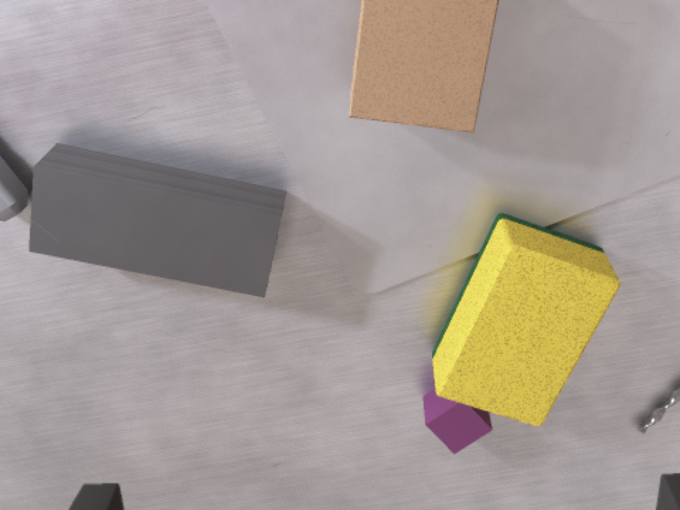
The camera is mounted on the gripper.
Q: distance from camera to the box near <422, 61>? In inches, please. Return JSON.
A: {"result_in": 14.5}
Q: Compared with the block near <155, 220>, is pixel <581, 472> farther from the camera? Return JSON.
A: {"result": true}
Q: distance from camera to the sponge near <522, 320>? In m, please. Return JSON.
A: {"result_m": 0.427}
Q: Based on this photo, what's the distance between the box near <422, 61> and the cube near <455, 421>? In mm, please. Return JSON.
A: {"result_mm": 205}
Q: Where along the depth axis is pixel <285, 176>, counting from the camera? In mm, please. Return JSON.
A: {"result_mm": 443}
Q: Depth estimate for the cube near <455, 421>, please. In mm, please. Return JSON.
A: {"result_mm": 475}
